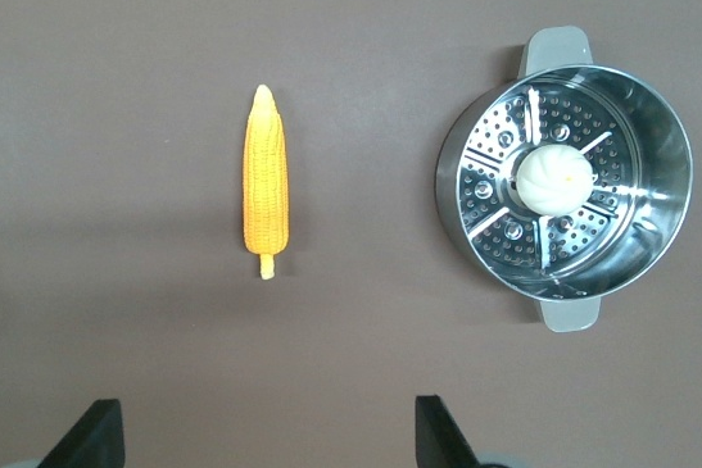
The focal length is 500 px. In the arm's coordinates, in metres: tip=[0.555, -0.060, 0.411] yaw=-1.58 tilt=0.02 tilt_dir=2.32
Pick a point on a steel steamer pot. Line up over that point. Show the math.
Steel steamer pot: at (454, 171)
Going straight down, the gripper lands at: (295, 229)
Gap right in the image ≈ 0.165 m
Gap up in the image ≈ 0.066 m
Image right, in the arm's axes = (cos(yaw), sin(yaw)) = (cos(-1.58), sin(-1.58)) = (-0.009, -1.000)
Image up, in the arm's axes = (-sin(yaw), cos(yaw)) = (1.000, -0.009)
Move = gap right * image right + gap up * image up = 0.165 * (-0.009, -1.000) + 0.066 * (1.000, -0.009) = (0.065, -0.166) m
Target = tip + move = (0.555, -0.060) + (0.065, -0.166) = (0.620, -0.226) m
Distance to move = sqrt(0.065^2 + (-0.166)^2) = 0.178 m
Lined up before the move (within 0.02 m)? 0.178 >= 0.02, so no
